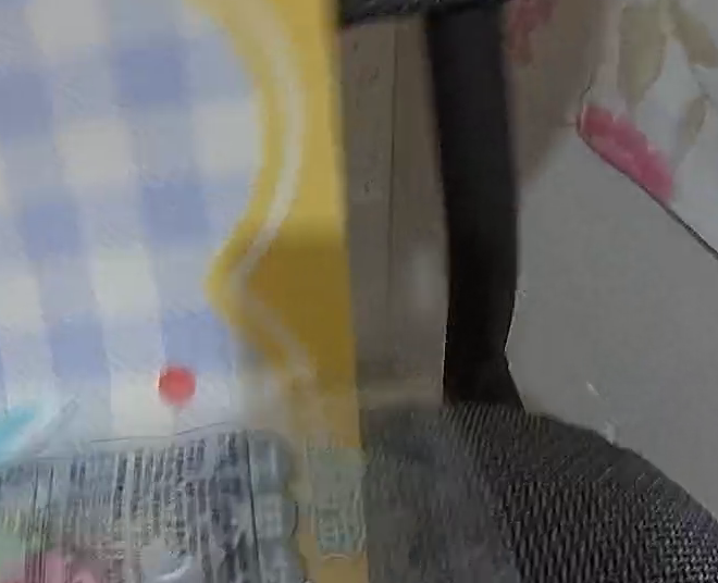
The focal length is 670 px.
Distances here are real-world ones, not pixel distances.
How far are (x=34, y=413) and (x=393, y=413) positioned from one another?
90mm

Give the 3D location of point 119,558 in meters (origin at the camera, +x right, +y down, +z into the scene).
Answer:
(-0.051, 0.053, 0.125)

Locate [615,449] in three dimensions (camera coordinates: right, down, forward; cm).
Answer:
(5.9, 3.5, 14.3)

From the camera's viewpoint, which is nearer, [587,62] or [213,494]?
[213,494]

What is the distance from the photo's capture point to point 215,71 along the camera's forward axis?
0.413 ft

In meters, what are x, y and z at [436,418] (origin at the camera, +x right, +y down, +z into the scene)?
(0.018, 0.029, 0.150)

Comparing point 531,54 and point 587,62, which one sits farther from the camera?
point 531,54

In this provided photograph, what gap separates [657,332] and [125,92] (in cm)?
22.0

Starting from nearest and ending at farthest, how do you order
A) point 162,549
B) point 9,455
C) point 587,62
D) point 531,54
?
point 162,549 → point 9,455 → point 587,62 → point 531,54

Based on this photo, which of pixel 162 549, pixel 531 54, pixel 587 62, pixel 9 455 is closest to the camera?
pixel 162 549

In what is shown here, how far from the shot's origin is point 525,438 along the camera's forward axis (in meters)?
0.144

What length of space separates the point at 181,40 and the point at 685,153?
9.20 inches

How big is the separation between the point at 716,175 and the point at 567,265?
0.080 m

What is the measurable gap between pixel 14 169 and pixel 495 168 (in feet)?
0.362

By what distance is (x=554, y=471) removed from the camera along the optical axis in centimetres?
13.4

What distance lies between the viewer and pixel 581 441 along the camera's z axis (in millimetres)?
146

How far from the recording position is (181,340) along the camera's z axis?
15.2 centimetres

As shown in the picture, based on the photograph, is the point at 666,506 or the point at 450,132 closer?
the point at 666,506

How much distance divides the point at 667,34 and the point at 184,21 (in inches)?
8.88

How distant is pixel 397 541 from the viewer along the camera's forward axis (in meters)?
0.123

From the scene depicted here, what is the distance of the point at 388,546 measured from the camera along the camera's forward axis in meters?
0.122

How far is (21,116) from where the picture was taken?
0.419ft

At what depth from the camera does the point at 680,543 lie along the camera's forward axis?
4.62 inches
